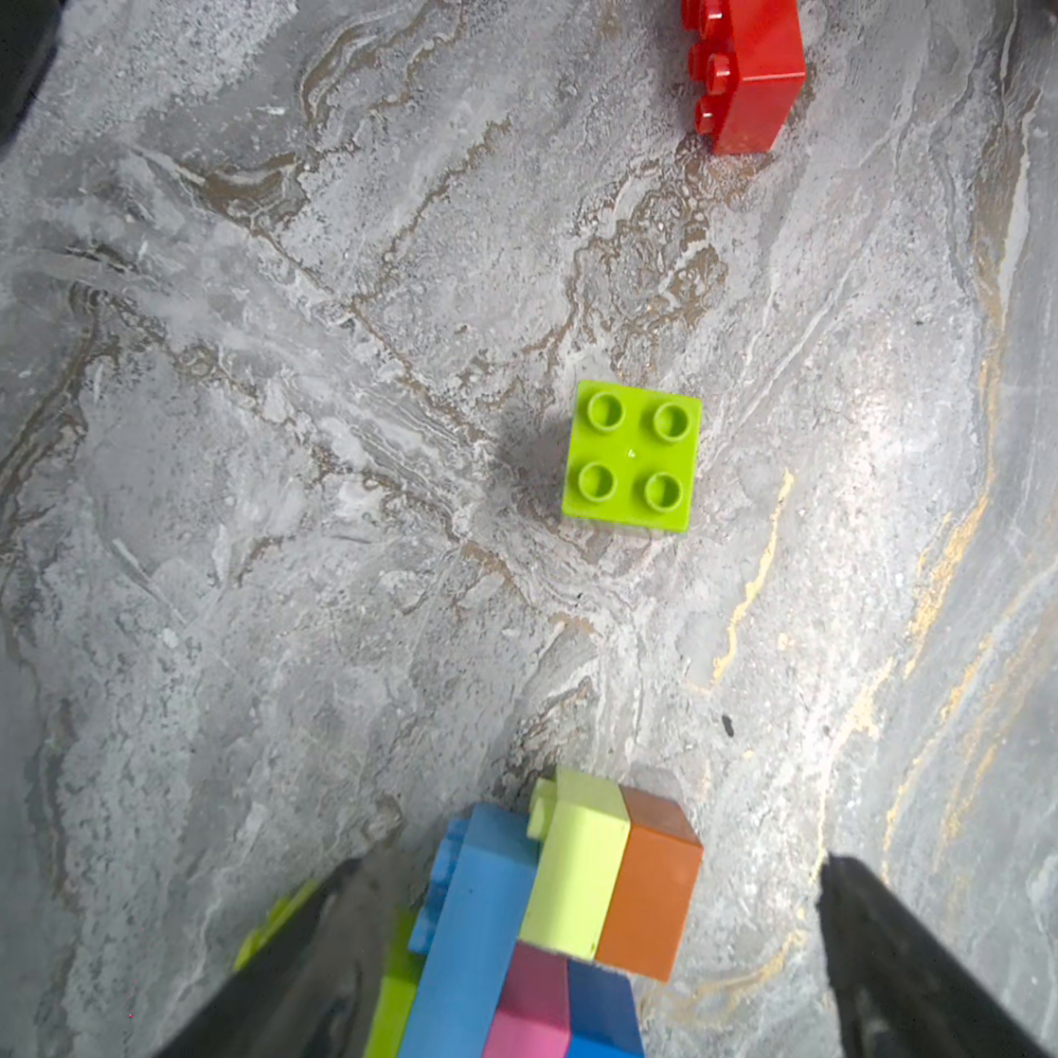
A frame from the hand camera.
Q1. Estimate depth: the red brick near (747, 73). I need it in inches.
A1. 6.7

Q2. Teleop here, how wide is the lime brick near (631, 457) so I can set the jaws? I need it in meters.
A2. 0.031

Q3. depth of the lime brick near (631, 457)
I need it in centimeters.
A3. 15.3

